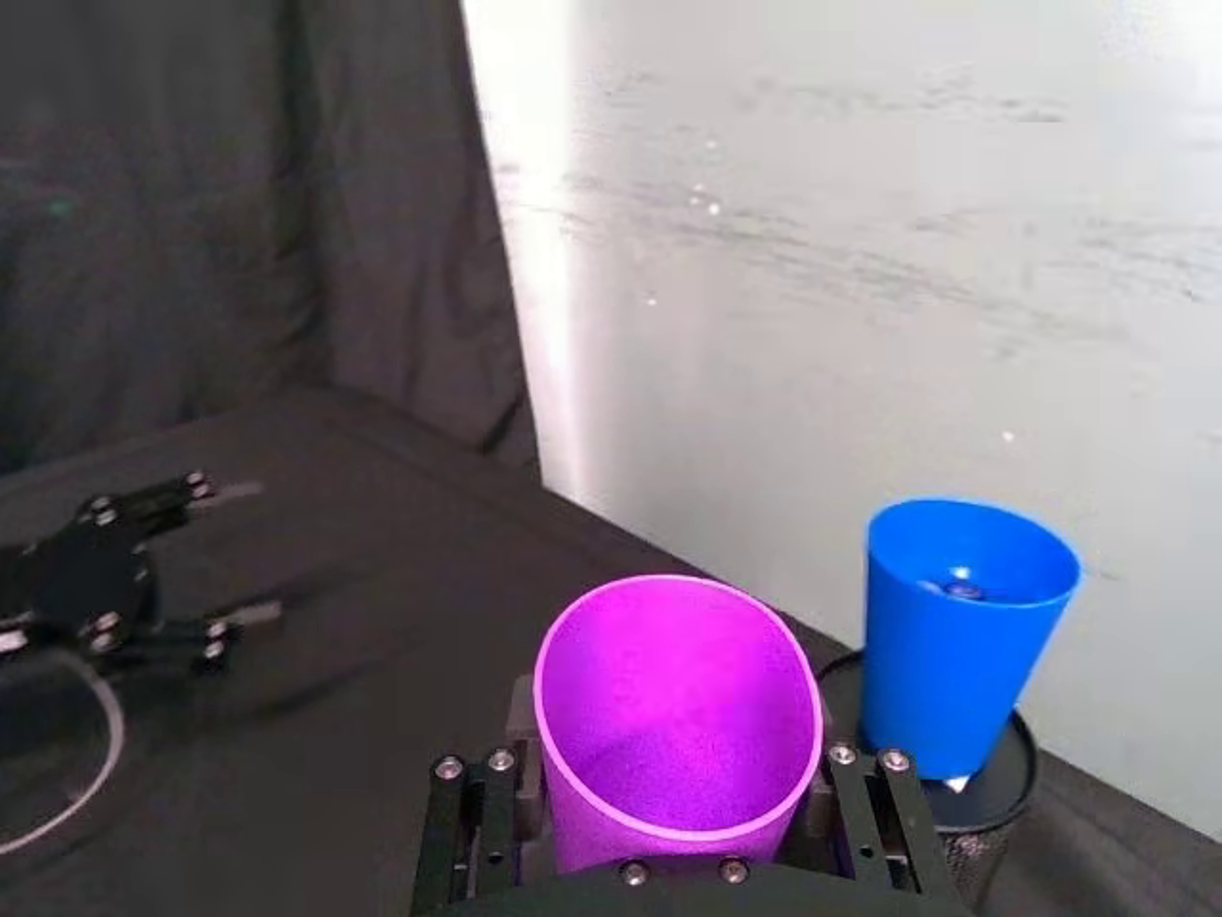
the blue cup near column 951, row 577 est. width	2.1in.
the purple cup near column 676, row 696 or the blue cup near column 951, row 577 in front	The purple cup.
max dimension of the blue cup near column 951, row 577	3.7in.
